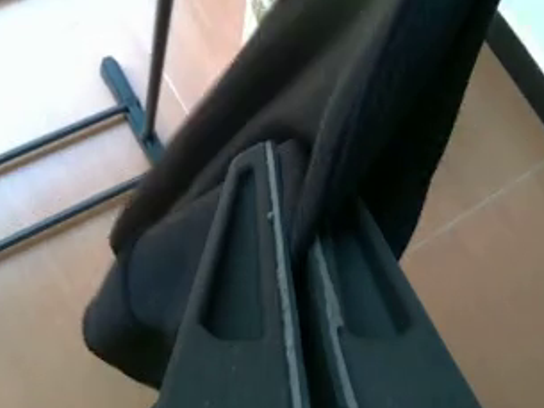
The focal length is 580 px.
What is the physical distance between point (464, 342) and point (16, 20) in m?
1.22

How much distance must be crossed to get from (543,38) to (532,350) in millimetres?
755

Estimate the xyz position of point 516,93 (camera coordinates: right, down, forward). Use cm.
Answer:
(63.4, -28.8, 153.7)

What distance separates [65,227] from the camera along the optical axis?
1.16 meters

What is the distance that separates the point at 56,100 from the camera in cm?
120.4

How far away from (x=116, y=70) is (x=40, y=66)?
163 millimetres

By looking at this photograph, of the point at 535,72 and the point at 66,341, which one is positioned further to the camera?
the point at 535,72

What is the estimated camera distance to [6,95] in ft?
3.86

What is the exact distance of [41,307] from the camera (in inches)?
44.02

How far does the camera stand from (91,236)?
1171 mm

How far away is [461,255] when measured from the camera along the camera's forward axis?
4.558 ft

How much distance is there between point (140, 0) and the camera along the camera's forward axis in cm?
129.9

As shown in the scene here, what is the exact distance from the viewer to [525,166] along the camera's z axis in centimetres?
149.5

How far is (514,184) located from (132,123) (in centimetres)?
94.1

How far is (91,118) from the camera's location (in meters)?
1.21

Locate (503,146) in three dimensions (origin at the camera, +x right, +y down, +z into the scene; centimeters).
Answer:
(58.3, -14.4, 149.3)

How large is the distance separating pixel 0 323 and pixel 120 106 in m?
0.50

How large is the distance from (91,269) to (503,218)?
3.208 ft

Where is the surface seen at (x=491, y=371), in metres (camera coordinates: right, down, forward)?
(0.494, 0.380, 1.346)
